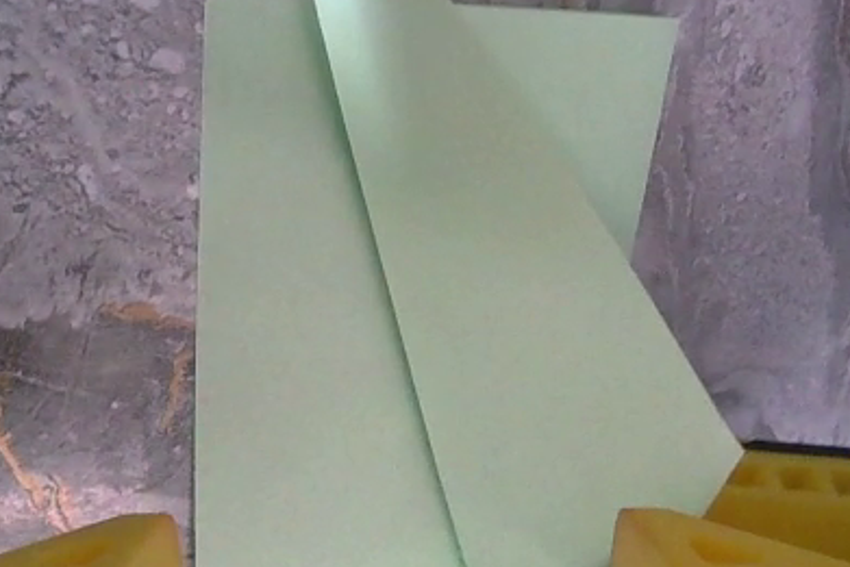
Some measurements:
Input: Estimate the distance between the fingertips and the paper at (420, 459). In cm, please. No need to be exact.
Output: 6cm.
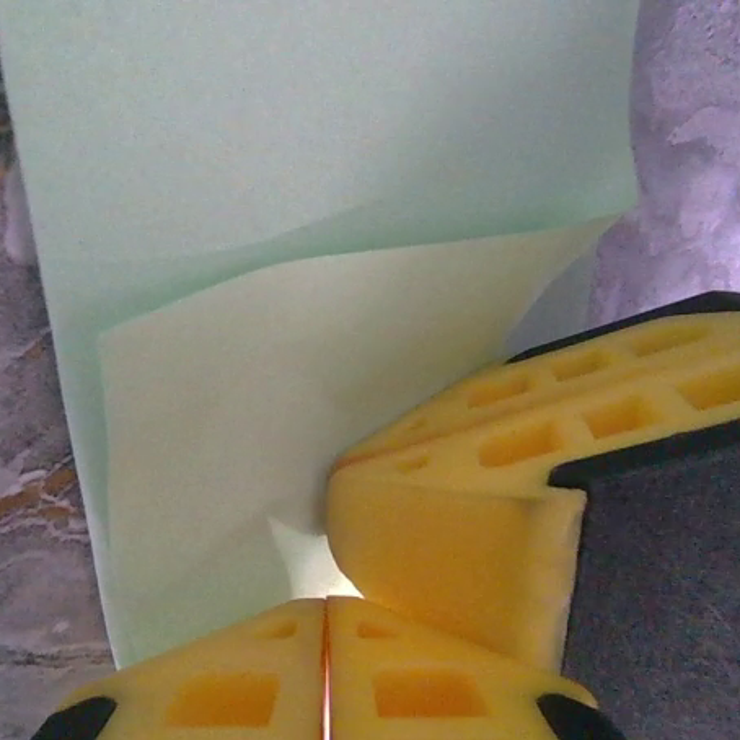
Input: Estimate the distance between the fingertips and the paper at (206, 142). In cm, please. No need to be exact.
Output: 7cm.
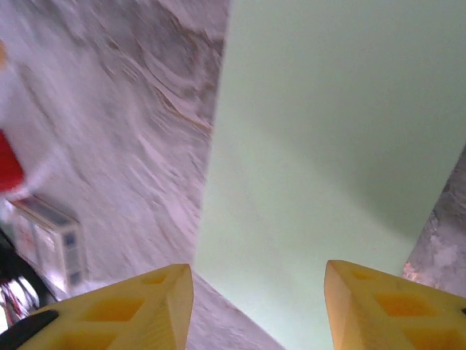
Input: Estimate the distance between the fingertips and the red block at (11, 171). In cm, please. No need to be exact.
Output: 30cm.
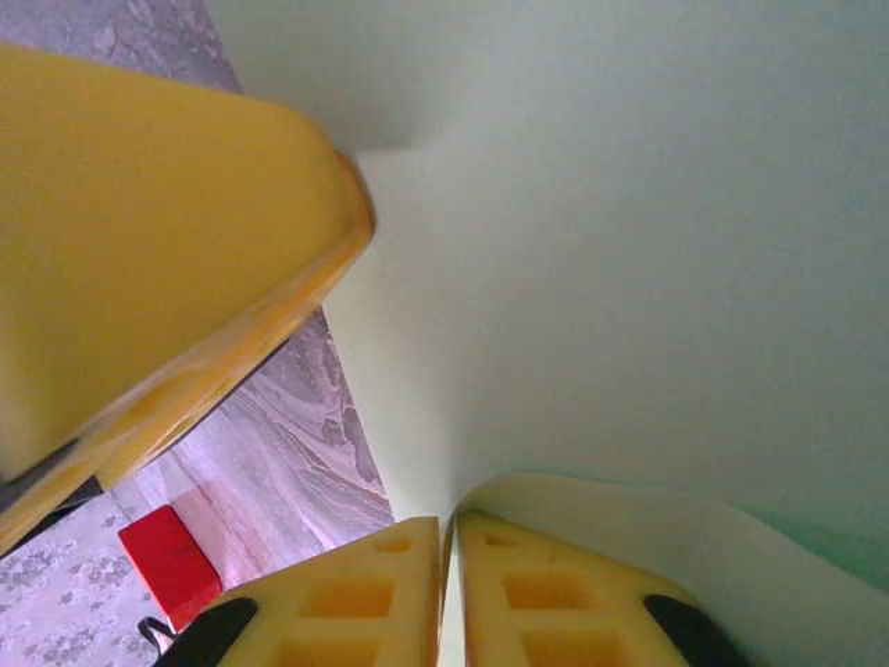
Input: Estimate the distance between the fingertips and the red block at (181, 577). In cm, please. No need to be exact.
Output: 27cm.
